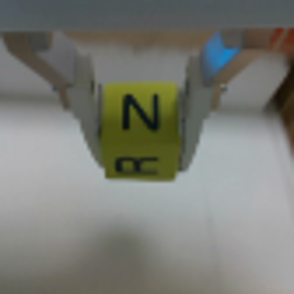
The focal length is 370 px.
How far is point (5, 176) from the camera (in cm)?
25.9
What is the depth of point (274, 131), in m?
0.307
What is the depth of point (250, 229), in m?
0.258
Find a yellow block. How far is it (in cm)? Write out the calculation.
Location: (141, 134)
Edges: (103, 133), (176, 133)
Size in pixels = 176 - 103 = 73 px
Actual size ≈ 3.3 cm
Depth = focal length · actual size / size in pixels = 370 · 3.3 / 73 = 16.7 cm
